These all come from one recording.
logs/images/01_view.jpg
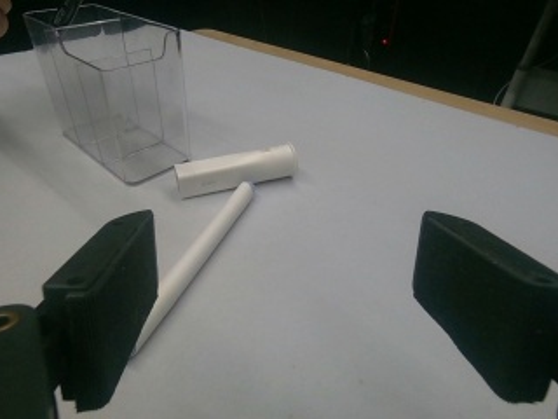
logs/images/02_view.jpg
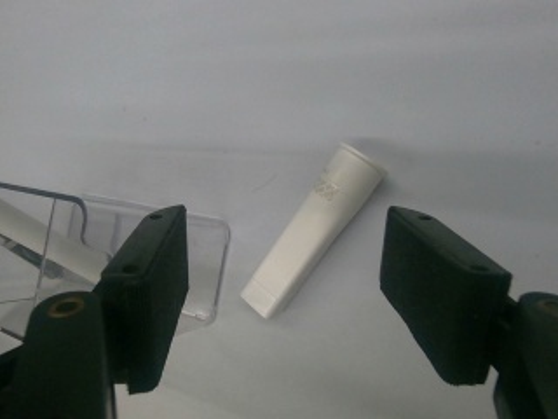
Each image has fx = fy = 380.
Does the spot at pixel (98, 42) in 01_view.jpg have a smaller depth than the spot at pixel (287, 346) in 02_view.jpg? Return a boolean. false
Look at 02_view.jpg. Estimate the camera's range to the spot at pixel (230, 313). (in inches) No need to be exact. about 8 in
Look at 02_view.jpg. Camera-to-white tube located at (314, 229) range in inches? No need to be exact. about 7 in
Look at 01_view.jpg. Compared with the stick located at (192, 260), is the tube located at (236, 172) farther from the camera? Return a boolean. true
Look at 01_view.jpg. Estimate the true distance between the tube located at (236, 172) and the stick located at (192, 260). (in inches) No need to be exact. about 3 in
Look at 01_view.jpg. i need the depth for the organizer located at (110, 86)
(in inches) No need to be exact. about 9 in
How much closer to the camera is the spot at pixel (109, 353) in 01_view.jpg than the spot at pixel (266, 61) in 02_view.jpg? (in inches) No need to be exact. 6 in
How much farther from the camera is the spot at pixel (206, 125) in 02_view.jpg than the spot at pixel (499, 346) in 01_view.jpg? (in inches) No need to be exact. 6 in
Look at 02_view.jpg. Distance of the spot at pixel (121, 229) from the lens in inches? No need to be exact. about 9 in
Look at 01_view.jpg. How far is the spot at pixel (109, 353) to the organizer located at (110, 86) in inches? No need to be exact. about 8 in
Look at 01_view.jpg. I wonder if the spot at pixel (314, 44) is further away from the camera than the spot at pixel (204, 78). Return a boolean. true
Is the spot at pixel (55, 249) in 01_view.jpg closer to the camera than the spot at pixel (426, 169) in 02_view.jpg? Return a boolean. false
